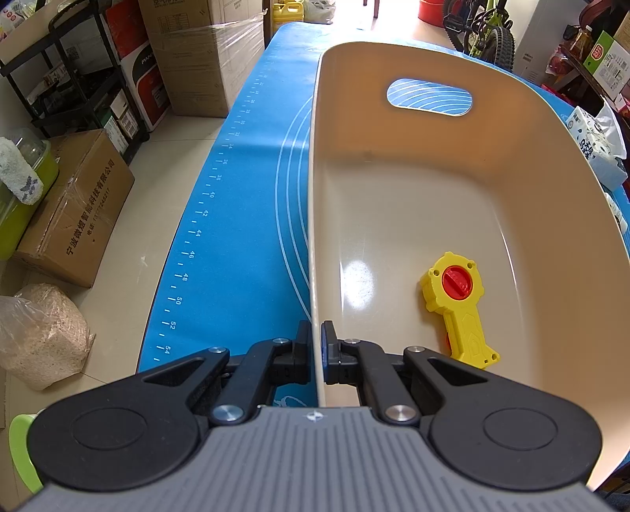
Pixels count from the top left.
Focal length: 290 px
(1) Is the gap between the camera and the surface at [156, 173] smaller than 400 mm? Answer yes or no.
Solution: No
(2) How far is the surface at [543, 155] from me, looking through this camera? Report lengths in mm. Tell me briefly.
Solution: 181 mm, roughly.
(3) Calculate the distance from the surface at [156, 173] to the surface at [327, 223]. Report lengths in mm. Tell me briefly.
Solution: About 799 mm.
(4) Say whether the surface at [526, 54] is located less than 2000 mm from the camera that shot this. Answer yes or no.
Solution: Yes
